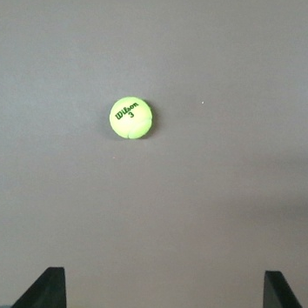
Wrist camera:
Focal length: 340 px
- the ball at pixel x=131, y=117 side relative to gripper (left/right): left
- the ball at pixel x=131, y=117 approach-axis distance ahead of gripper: 37.3 centimetres
